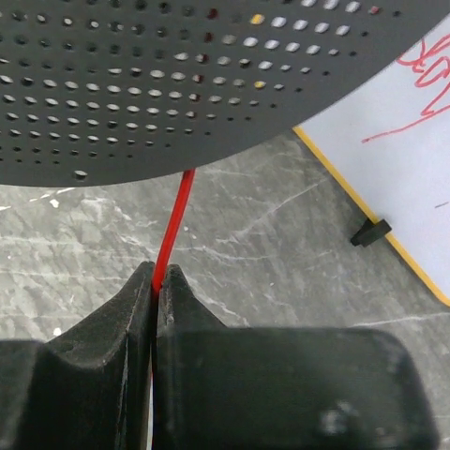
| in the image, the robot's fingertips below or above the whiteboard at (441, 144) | Below. |
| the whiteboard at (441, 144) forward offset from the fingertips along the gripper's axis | 19.7 cm. |
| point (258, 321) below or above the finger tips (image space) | Below. |
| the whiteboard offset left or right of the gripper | Right 23.5 cm. |
